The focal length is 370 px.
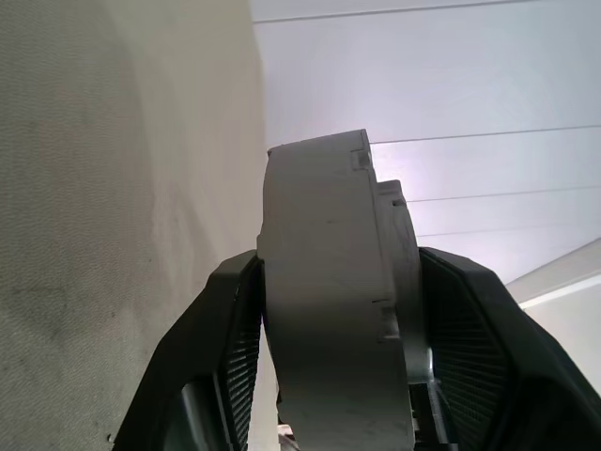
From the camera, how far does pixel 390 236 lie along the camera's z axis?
87 millimetres

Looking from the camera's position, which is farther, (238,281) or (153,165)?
(153,165)

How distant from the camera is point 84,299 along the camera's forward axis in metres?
0.11

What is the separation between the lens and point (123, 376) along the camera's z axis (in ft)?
0.40

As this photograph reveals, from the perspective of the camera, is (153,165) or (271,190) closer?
(271,190)

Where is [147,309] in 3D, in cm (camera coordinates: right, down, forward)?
(-6.1, 3.3, 14.6)

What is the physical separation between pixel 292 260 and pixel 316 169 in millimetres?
28

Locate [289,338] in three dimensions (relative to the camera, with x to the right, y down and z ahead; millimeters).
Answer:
(-2, 24, 79)

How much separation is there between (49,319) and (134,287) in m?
0.05

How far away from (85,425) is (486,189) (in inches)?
37.15

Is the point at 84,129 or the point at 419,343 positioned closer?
the point at 419,343

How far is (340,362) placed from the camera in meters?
0.08

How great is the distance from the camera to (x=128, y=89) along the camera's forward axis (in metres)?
0.15

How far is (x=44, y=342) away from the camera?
0.292ft

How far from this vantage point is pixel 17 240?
0.09 meters

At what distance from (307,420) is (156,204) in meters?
0.12

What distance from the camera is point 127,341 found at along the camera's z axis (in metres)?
0.13

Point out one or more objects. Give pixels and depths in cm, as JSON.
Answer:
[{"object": "housing", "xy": [329, 283], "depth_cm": 7.8}]
